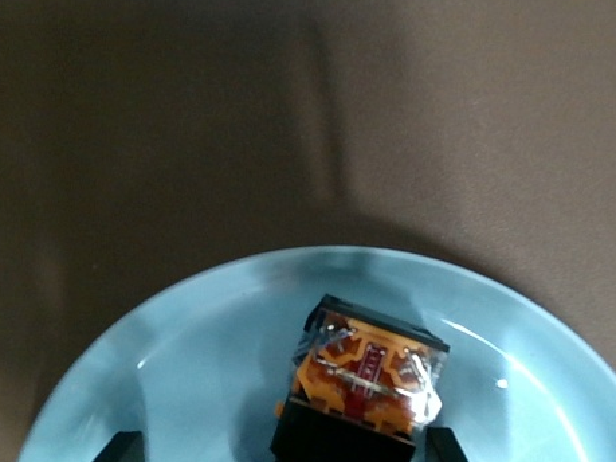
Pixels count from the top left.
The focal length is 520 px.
camera depth of pixel [4, 101]: 15.2 cm
pixel [473, 223] z-depth: 14.4 cm
pixel [593, 446] depth estimate: 13.9 cm
camera depth of pixel [573, 81]: 14.1 cm
depth of pixel [185, 341]: 14.4 cm
camera depth of pixel [243, 73]: 14.7 cm
